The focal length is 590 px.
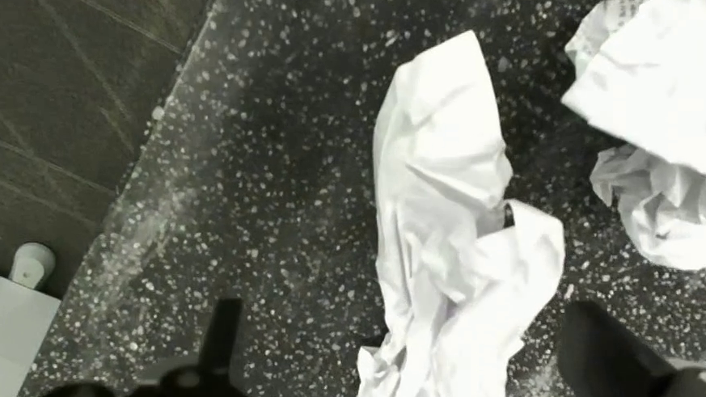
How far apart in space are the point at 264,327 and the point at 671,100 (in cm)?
16.1

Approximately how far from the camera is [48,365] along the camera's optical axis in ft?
0.759

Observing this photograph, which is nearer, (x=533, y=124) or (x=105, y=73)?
(x=533, y=124)

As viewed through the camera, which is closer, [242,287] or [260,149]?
[260,149]

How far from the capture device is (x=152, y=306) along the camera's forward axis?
22.6 cm

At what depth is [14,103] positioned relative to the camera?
1.012m

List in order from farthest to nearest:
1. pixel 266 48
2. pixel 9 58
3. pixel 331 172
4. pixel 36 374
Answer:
pixel 9 58 > pixel 36 374 > pixel 331 172 > pixel 266 48

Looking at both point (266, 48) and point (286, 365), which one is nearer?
point (266, 48)

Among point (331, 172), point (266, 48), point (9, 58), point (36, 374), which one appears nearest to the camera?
point (266, 48)

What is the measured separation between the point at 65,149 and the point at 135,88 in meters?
0.183

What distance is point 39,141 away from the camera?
3.437ft

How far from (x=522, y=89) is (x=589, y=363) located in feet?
0.315

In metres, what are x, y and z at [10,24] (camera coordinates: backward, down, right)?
(-0.954, -0.290, -0.568)

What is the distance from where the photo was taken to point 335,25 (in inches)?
7.43

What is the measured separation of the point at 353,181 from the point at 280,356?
0.086 meters

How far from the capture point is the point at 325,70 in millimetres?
195

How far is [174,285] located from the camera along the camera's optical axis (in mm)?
223

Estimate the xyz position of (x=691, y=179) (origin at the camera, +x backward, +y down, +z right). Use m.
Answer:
(-0.165, -0.004, 0.087)

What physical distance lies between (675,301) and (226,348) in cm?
21.1

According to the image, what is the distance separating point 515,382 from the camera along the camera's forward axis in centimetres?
27.3

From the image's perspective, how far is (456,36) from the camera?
196mm

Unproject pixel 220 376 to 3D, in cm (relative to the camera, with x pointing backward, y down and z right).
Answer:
(-11.4, 3.5, -2.6)

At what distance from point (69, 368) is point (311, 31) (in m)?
0.168
